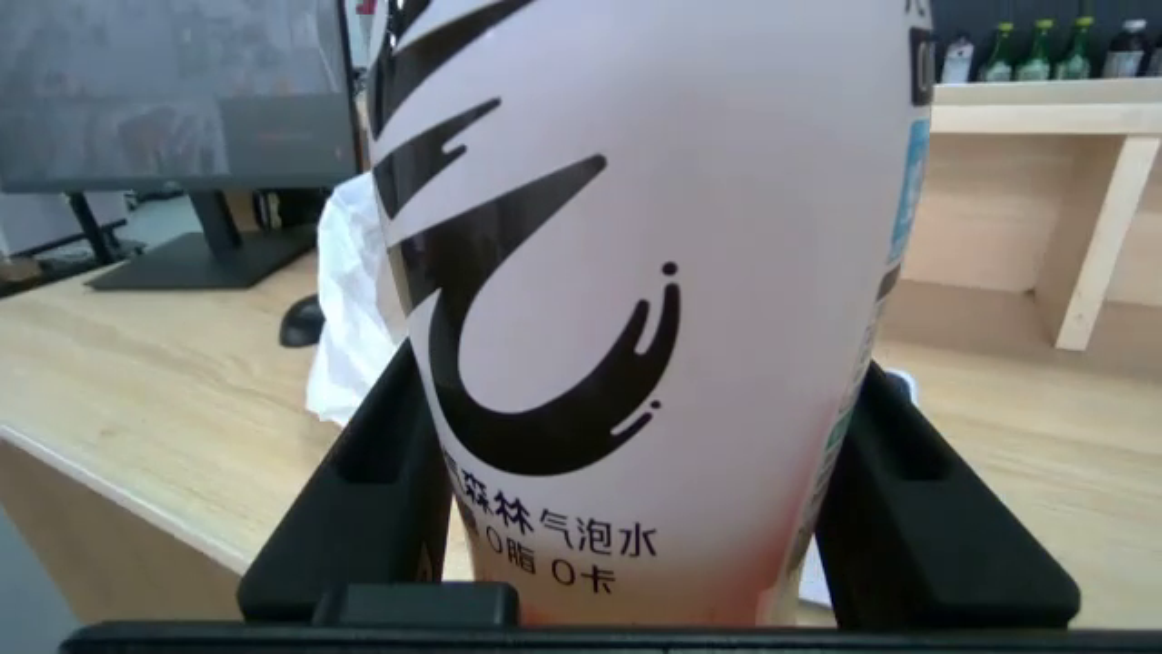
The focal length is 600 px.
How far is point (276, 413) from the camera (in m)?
0.47
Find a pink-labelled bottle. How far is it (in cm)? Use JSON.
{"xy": [647, 155], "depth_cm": 5.6}
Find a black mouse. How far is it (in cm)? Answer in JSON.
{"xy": [300, 327], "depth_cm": 57.1}
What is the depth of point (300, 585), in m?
0.07
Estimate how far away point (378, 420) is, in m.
0.09
